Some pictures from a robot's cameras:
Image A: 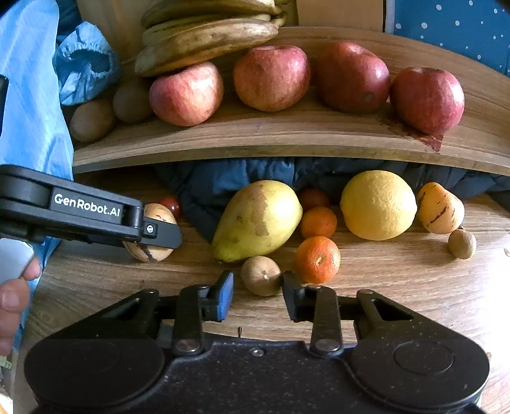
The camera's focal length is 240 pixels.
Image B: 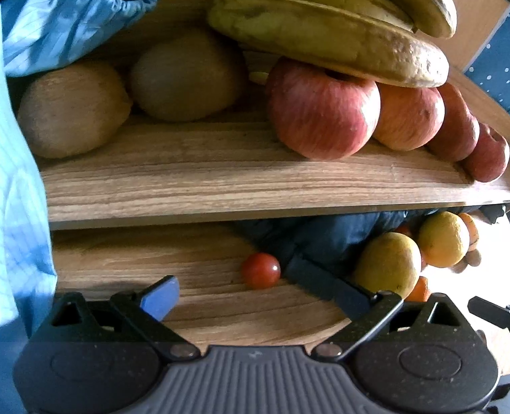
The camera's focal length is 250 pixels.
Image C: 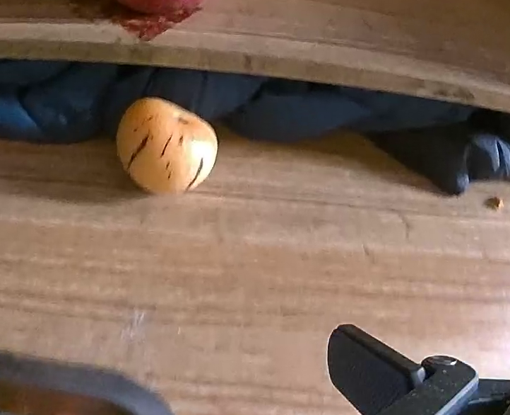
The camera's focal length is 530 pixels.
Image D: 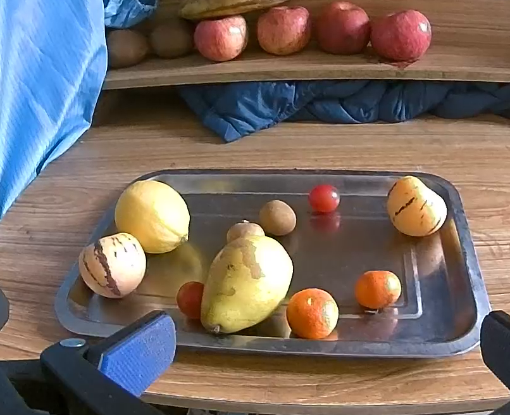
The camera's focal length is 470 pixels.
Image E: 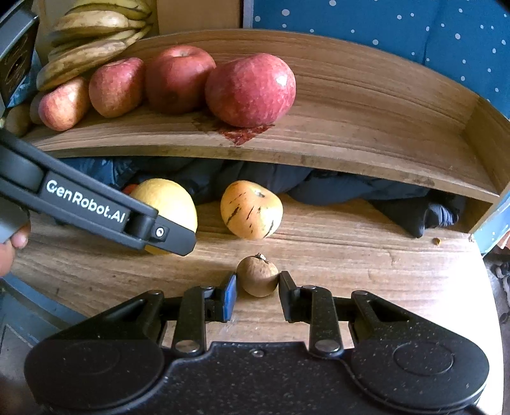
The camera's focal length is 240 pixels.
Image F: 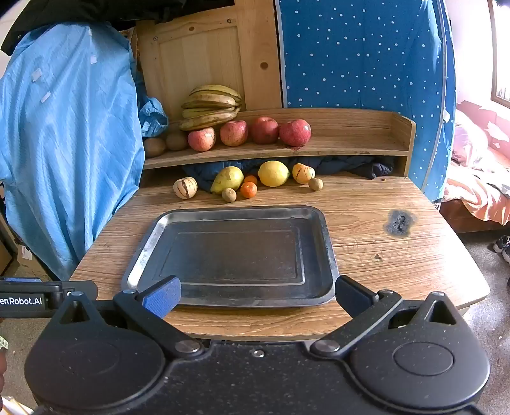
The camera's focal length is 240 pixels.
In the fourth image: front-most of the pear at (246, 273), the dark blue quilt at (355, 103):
the pear
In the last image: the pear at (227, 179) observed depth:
467 millimeters
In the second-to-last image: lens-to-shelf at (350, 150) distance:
167 millimeters
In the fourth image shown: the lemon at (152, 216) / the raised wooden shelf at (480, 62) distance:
403 millimeters
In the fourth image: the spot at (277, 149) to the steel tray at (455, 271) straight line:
243 millimeters
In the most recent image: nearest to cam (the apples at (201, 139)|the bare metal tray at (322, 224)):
the bare metal tray
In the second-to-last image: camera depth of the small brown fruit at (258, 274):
135 millimeters
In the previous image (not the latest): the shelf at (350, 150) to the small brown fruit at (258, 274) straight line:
115 millimeters
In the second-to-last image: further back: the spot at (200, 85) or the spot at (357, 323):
the spot at (200, 85)
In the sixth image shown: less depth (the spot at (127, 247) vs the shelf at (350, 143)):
the spot at (127, 247)
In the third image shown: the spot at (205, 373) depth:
204 millimeters
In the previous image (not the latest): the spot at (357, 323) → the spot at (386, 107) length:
233 millimeters
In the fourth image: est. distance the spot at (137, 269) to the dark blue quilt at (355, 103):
324 millimeters
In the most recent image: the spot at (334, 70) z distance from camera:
457 millimeters
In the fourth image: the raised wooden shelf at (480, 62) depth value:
486 millimeters
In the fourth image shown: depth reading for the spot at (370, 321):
295 millimeters
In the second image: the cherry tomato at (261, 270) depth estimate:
154 millimeters
